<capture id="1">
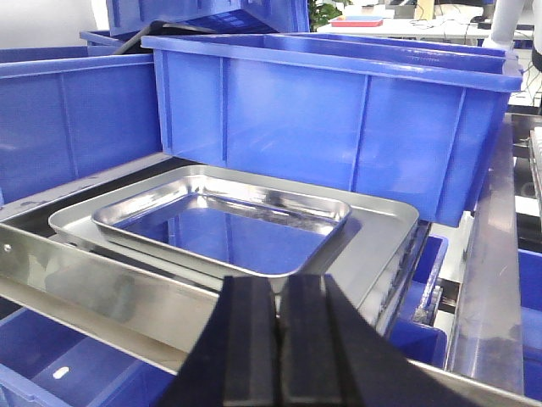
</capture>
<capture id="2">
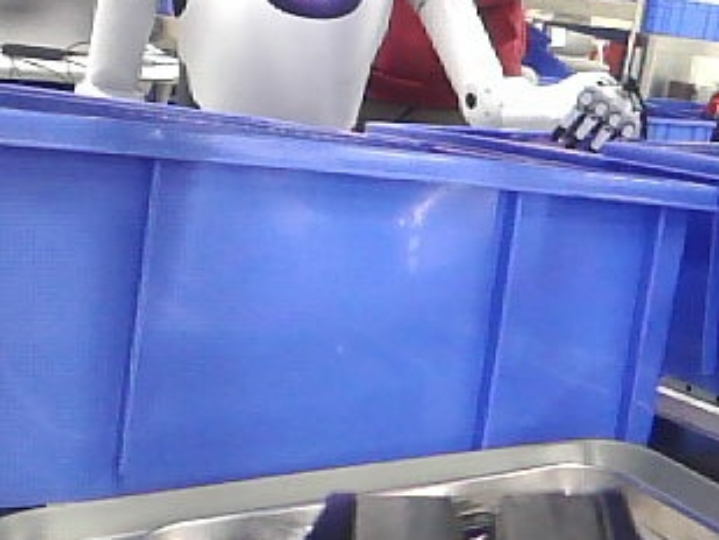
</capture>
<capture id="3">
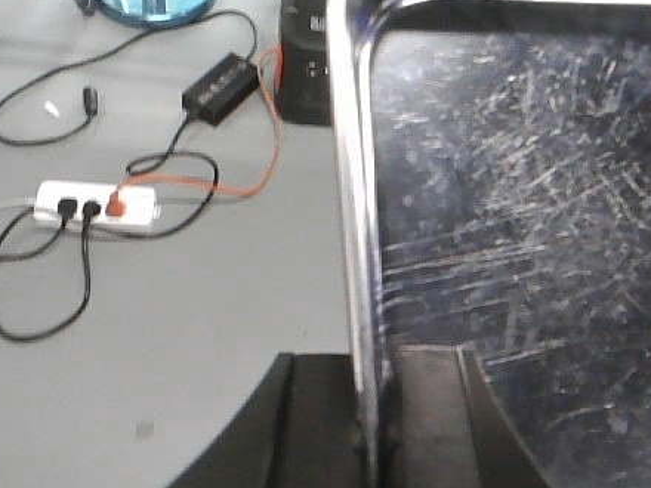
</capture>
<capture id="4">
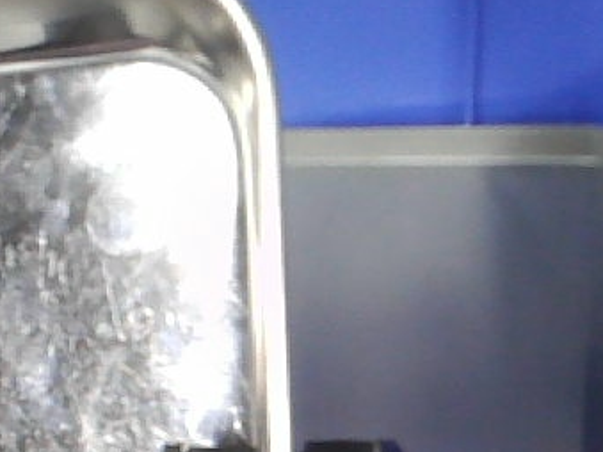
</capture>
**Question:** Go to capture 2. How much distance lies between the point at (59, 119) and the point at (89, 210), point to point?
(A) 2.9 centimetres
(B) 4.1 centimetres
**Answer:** B

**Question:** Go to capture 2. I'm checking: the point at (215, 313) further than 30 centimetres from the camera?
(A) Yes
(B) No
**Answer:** A

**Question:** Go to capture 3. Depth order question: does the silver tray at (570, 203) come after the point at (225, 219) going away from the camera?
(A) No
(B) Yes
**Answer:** A

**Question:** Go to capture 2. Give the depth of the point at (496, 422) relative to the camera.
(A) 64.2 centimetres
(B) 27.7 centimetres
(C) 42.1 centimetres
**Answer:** A

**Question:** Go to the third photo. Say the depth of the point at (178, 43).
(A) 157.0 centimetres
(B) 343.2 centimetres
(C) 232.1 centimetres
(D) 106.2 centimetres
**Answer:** A

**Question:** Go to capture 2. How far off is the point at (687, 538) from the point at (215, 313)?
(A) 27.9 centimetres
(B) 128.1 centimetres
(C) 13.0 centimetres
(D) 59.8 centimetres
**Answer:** A

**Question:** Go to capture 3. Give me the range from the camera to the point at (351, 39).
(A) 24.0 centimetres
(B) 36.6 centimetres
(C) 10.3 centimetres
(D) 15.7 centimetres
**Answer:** D

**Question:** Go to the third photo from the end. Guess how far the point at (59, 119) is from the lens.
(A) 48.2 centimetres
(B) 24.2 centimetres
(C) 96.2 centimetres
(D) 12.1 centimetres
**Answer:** A

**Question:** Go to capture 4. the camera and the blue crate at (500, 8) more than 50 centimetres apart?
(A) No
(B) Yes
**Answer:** A

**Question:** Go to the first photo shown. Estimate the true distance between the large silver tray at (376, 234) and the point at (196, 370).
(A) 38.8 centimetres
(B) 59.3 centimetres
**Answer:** A

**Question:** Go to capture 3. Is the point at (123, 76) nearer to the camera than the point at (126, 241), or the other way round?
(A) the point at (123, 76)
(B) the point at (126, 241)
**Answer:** B

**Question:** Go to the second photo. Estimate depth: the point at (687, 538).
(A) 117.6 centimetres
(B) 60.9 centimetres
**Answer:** B

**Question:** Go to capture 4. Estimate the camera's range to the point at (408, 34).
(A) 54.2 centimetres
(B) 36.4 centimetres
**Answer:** B

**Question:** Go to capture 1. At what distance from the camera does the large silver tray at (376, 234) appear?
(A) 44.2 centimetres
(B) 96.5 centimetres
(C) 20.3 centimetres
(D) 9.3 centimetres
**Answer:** A

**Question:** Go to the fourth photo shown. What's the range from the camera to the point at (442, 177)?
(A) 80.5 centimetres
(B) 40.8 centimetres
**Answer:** B

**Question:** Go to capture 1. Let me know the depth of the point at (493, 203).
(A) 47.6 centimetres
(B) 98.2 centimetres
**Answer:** A

